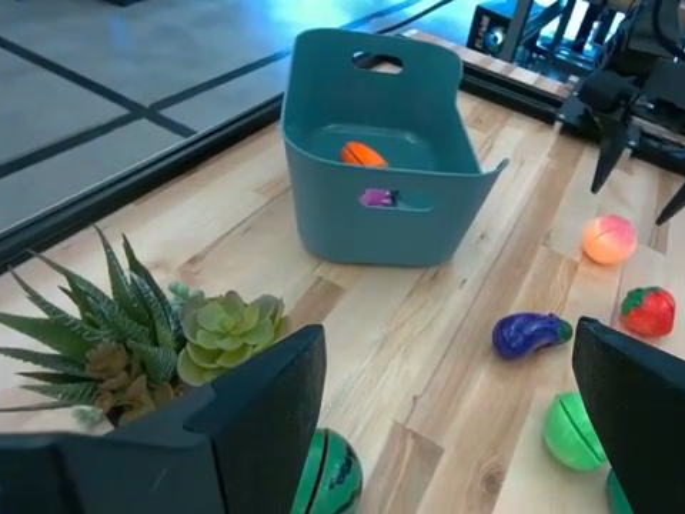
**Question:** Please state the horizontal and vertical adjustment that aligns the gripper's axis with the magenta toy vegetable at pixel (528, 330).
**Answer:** The gripper should go 8.9 cm right and 12.4 cm down.

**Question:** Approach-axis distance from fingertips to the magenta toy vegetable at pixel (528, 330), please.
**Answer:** About 23.5 cm.

